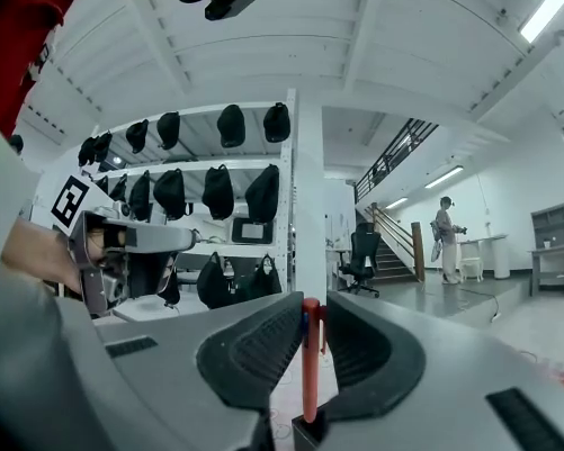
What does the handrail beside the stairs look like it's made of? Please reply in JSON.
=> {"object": "stair handrail", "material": "wood"}
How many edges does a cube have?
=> A cube has 12 edges.
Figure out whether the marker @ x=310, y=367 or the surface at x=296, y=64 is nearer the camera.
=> the marker @ x=310, y=367
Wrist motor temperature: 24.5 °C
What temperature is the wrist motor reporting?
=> The wrist motor is reporting 24.5 °C.
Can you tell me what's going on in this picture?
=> A gripper holds a slim reddish-orange object in a large white room with shelves of black bags, a staircase and a person standing in the background.
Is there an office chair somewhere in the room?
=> Yes, there is.
